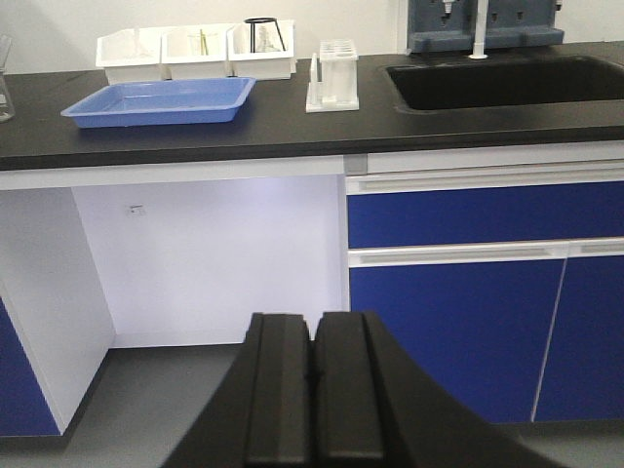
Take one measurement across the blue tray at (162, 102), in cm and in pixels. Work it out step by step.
Actual size ≈ 33.0 cm
Edge pixels: (68, 107), (245, 98)
Size in pixels = √((245 - 68)² + (107 - 98)²) = 177 px
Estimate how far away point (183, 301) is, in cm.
136.0
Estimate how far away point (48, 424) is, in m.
1.114
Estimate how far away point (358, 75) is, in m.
1.155
